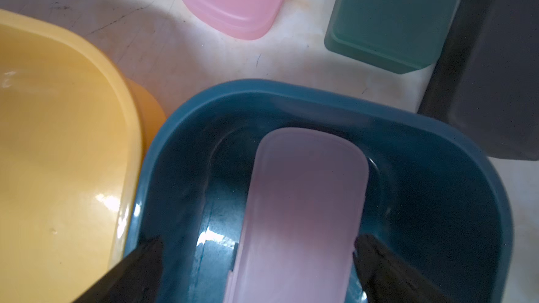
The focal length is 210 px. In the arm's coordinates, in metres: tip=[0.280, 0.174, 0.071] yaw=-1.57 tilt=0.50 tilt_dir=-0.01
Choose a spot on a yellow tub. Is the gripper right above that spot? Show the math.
Yellow tub: pixel (40, 162)
Where the gripper would land: (263, 220)
Offset right in the image ≈ -0.168 m
Offset up in the image ≈ 0.034 m
Image right, in the arm's axes = (cos(yaw), sin(yaw)) = (cos(-1.57), sin(-1.57)) = (0.001, -1.000)
Image up, in the arm's axes = (-sin(yaw), cos(yaw)) = (1.000, 0.001)
Move = offset right × image right + offset up × image up = -0.168 × (0.001, -1.000) + 0.034 × (1.000, 0.001) = (0.034, 0.168) m
Target = tip + move = (0.280, 0.174) + (0.034, 0.168) = (0.314, 0.342) m
Length of the move = √(0.034² + 0.168²) = 0.171 m
Lined up (within 0.02 m)? 0.171 ≥ 0.02, so no
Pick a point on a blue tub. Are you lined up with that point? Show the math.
Blue tub: pixel (438, 178)
Where the gripper would land: (263, 220)
Offset right in the image ≈ 0.099 m
Offset up in the image ≈ 0.030 m
Image right, in the arm's axes = (cos(yaw), sin(yaw)) = (cos(-1.57), sin(-1.57)) = (0.001, -1.000)
Image up, in the arm's axes = (-sin(yaw), cos(yaw)) = (1.000, 0.001)
Move = offset right × image right + offset up × image up = 0.099 × (0.001, -1.000) + 0.030 × (1.000, 0.001) = (0.030, -0.099) m
Target = tip + move = (0.280, 0.174) + (0.030, -0.099) = (0.310, 0.075) m
Length of the move = √(0.030² + (-0.099)²) = 0.103 m
Lined up (within 0.02 m)? 0.103 ≥ 0.02, so no
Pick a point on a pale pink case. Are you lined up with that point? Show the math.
Pale pink case: pixel (304, 209)
Where the gripper would land: (263, 220)
Offset right in the image ≈ 0.028 m
Offset up in the image ≈ 0.007 m
Image right, in the arm's axes = (cos(yaw), sin(yaw)) = (cos(-1.57), sin(-1.57)) = (0.001, -1.000)
Image up, in the arm's axes = (-sin(yaw), cos(yaw)) = (1.000, 0.001)
Move = offset right × image right + offset up × image up = 0.028 × (0.001, -1.000) + 0.007 × (1.000, 0.001) = (0.007, -0.028) m
Target = tip + move = (0.280, 0.174) + (0.007, -0.028) = (0.287, 0.146) m
Length of the move = √(0.007² + (-0.028)²) = 0.029 m
Lined up (within 0.02 m)? 0.029 ≥ 0.02, so no
